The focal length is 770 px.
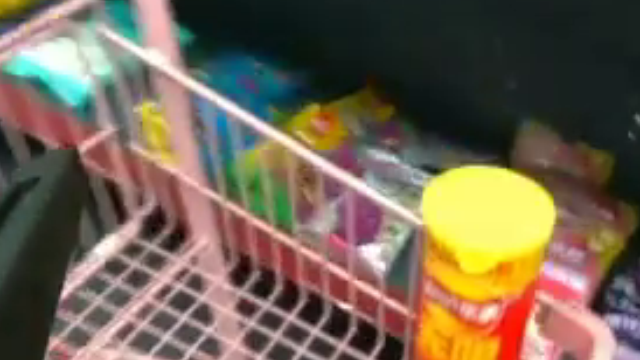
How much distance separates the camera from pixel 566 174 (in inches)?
35.37

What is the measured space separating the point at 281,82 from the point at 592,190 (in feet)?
1.322

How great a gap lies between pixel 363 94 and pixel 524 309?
0.580 metres

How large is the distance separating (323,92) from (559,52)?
300mm

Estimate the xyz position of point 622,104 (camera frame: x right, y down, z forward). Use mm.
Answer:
(338, -83, 834)

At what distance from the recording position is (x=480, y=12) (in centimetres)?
86.5

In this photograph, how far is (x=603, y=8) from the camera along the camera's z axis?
789mm

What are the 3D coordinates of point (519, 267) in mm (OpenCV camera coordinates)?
(106, 47, 394)

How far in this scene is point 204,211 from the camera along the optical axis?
0.662m

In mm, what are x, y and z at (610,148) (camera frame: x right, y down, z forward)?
(339, -35, 868)

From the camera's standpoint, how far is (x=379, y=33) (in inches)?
37.40

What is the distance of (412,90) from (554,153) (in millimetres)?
194

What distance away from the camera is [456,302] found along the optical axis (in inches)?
16.22

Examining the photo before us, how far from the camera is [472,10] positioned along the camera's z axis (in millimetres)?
867

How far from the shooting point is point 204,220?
0.666 metres

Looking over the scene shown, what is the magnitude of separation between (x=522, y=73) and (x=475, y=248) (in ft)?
1.760

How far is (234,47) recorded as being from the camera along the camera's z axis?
1048 mm

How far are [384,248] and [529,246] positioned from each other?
0.377 m
